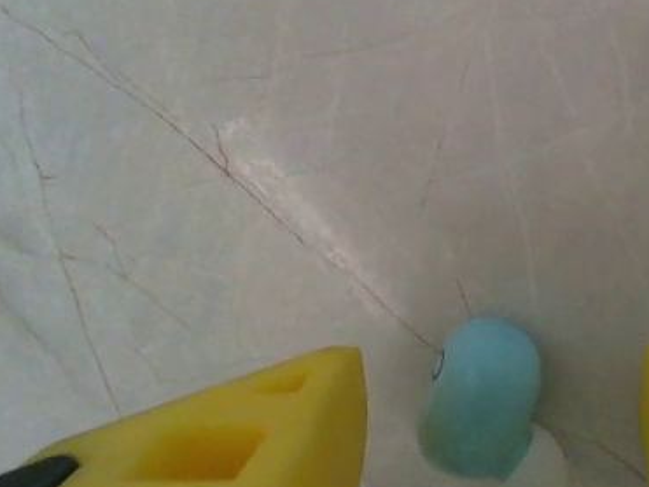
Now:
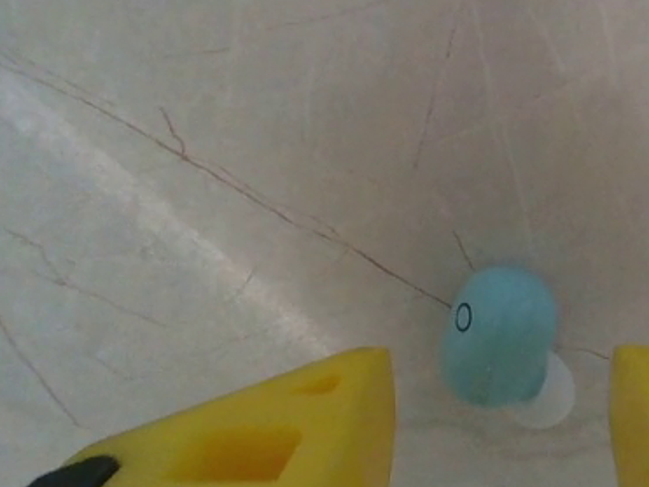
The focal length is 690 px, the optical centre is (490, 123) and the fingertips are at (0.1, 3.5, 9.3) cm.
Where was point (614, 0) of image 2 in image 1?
[632, 41]
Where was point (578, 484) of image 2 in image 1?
out of view
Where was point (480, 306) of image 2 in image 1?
[455, 354]
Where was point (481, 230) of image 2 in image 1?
[484, 280]
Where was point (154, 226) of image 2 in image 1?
[197, 235]
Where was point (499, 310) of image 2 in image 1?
[473, 361]
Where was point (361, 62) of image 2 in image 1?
[379, 94]
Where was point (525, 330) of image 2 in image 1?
[498, 386]
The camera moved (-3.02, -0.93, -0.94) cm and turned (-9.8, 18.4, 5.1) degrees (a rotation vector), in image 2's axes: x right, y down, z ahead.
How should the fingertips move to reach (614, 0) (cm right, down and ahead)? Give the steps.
Same point in image 1: (632, 41)
Lens distortion: small
Without the rotation = (632, 41) rotated by (9.8, -18.4, -5.1) degrees = (395, -84)
Disparity in x = 395 - 614 = -219 px
Pixels from centre = 395 - 490 = -95 px
Depth = (focal length * move right - pixels from centre * move ahead) / disparity = (690 * (-3.02) - (-95) * (-0.94)) / (-219) = (-2083.8 - 89.3) / (-219) = -2173.1 / (-219) = 9.9 cm
Right of the camera = (x - centre x) * depth / focal length = (614 - 490) * 9.9 / 690 = 1.8 cm
Down from the camera = (y - centre y) * depth / focal length = (0 - 123) * 9.9 / 690 = -1.8 cm
From the fingertips = (right, down, depth) - fingertips = (1.8, -1.8, 9.9) - (0.1, 3.5, 9.3) = (1.7, -5.3, 0.6) cm
Would the fingertips close on that exact spot? no
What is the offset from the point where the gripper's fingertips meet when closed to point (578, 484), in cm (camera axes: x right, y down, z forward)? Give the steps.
Same point in image 1: out of view, so can't triangulate
Estimated depth ≈ 12.0 cm
Right of the camera = (x - centre x) * depth / focal length = (578 - 490) * 12.0 / 690 = 1.5 cm
Down from the camera = (y - centre y) * depth / focal length = (484 - 123) * 12.0 / 690 = 6.3 cm
From the fingertips = (right, down, depth) - fingertips = (1.5, 6.3, 12.0) - (0.1, 3.5, 9.3) = (1.4, 2.8, 2.7) cm
Would the fingertips close on that exact spot? no
